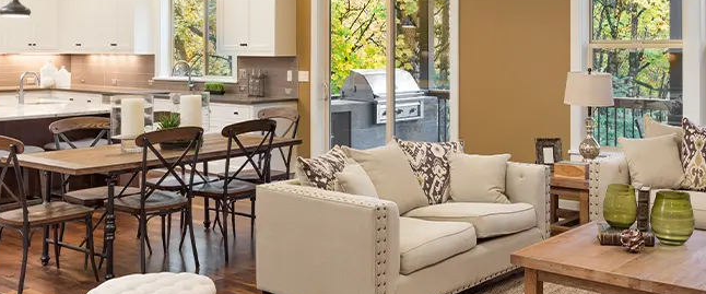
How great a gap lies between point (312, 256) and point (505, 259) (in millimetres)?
1182

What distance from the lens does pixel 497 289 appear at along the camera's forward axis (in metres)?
4.83

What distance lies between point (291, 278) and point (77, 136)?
339 centimetres

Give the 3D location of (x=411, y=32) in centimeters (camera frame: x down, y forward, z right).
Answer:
(-98, 771, 51)

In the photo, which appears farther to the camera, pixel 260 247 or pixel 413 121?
pixel 413 121

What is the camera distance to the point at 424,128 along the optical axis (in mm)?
7732

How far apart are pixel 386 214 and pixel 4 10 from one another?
16.0ft

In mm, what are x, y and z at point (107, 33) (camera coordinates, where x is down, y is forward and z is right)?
(-1251, 10193, -2699)

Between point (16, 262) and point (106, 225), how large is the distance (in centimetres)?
98

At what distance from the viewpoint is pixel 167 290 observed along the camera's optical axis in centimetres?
332

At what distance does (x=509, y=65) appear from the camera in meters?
6.88

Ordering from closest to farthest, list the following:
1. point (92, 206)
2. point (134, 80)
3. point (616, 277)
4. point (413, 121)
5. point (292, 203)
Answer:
point (616, 277), point (292, 203), point (92, 206), point (413, 121), point (134, 80)

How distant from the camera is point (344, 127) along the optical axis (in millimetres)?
8382

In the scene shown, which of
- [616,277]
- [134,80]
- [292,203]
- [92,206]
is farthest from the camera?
[134,80]

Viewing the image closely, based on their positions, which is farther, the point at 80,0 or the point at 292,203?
the point at 80,0

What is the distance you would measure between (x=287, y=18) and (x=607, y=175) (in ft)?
13.1

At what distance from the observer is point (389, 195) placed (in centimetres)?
469

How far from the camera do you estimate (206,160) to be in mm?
5592

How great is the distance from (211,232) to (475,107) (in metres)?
2.28

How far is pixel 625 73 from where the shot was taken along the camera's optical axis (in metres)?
6.41

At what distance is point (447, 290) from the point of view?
4.31m

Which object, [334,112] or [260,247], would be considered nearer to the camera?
[260,247]

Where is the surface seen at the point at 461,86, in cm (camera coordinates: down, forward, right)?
(-48, 720, 88)
